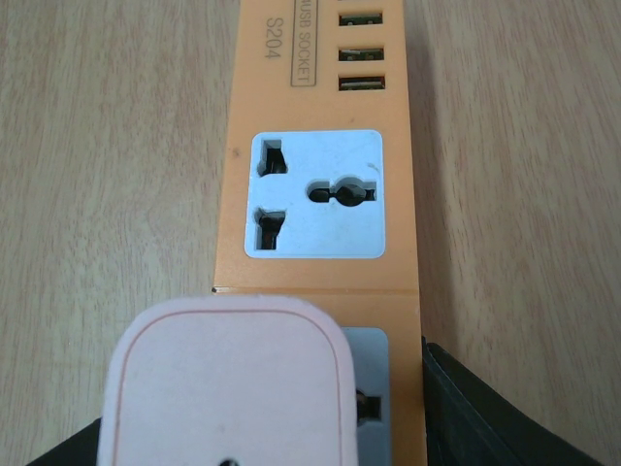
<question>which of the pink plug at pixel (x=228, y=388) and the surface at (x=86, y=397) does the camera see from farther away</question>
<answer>The surface at (x=86, y=397), it's more distant.</answer>
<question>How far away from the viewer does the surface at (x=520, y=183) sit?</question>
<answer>Depth: 124mm.</answer>
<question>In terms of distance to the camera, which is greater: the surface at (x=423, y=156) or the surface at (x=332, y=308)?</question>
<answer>The surface at (x=423, y=156) is farther.</answer>
